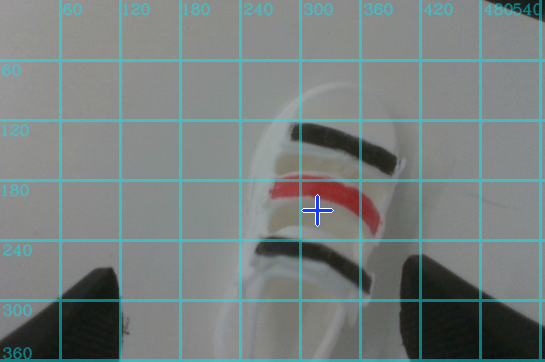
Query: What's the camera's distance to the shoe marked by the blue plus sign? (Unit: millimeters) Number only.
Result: 153
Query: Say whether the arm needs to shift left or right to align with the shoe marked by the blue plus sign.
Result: right
